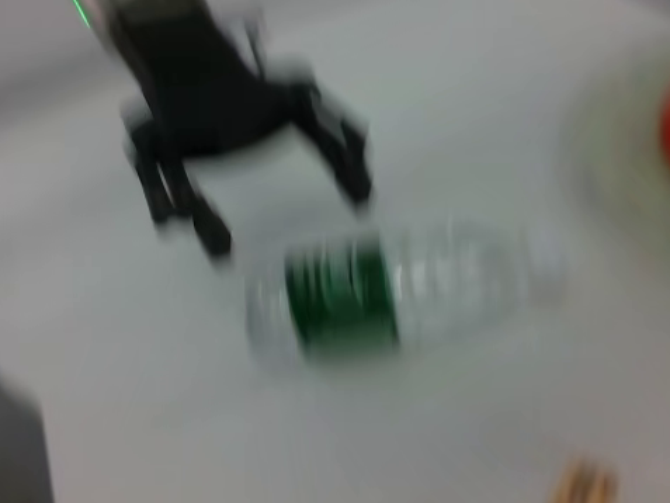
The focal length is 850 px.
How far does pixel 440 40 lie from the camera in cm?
77.5

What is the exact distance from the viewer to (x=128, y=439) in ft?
1.533

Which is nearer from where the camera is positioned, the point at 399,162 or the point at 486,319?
the point at 486,319

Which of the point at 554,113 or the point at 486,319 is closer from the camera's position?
the point at 486,319

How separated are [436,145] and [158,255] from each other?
21.7 cm

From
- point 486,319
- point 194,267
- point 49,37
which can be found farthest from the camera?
point 49,37

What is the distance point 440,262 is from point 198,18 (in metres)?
0.206

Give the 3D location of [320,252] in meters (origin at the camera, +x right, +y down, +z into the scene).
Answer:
(-0.009, 0.000, 0.558)

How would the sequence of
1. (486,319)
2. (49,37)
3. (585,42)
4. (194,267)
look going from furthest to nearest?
(49,37) → (585,42) → (194,267) → (486,319)

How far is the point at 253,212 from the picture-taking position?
612 mm

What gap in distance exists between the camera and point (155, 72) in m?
0.410

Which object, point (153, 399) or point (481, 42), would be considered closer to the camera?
point (153, 399)

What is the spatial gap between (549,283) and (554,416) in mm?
96

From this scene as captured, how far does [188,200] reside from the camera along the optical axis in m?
0.427

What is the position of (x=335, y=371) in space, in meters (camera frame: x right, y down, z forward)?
(0.000, 0.066, 0.469)

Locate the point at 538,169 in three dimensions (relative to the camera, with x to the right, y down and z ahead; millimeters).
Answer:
(138, -56, 573)

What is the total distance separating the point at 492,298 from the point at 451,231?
0.231 feet

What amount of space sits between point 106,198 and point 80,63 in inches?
10.00

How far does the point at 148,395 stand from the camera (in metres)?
0.489

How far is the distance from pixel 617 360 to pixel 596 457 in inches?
2.37

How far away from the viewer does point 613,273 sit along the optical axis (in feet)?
1.574

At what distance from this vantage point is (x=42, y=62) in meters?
0.850

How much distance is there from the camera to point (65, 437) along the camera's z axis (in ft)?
1.574
